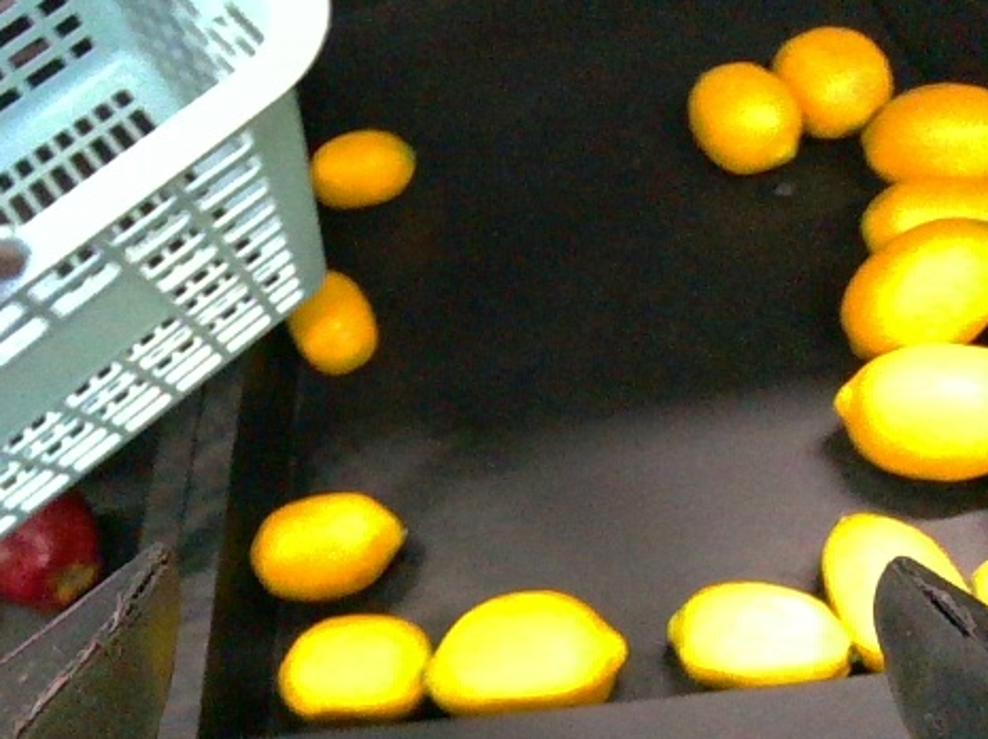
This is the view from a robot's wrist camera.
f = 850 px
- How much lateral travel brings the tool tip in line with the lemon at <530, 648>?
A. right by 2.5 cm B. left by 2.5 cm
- A
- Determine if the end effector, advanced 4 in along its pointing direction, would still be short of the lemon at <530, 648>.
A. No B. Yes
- B
